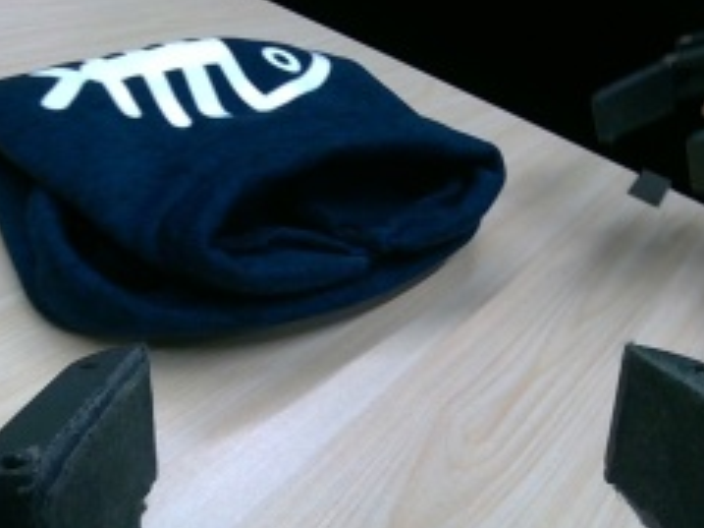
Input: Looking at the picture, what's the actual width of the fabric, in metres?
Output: Approximately 0.19 m.
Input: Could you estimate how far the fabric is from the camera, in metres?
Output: Approximately 0.21 m.
